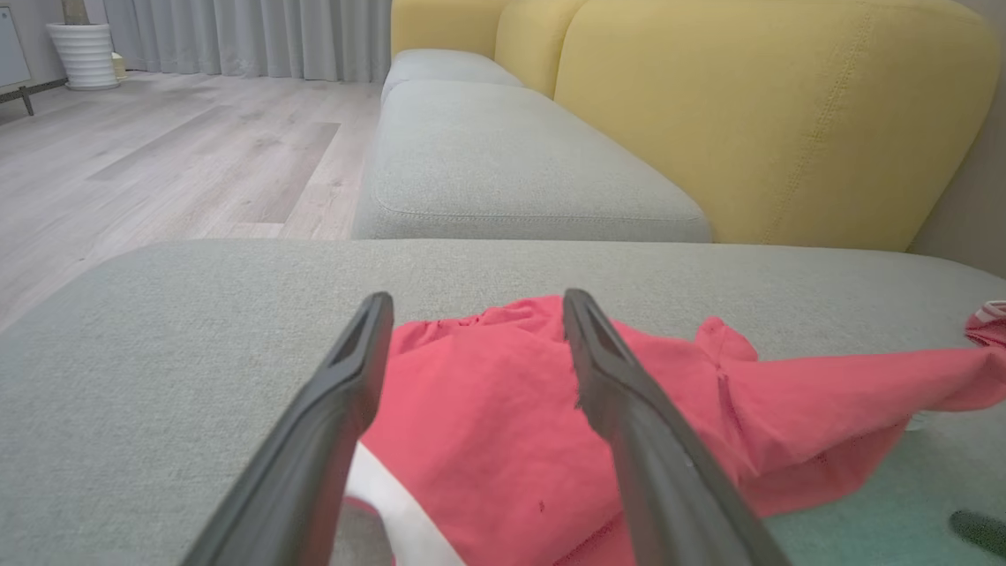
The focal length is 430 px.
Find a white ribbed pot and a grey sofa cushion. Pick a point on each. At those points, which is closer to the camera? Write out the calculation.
White ribbed pot: at (84, 46), depth ≈ 244.2 cm
Grey sofa cushion: at (492, 167), depth ≈ 69.3 cm
Compare the depths: 69.3 < 244.2
Closer: grey sofa cushion
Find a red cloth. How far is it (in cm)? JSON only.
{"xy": [480, 436], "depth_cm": 16.1}
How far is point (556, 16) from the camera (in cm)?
155.2
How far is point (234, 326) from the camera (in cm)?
30.0
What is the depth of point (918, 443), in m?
0.248
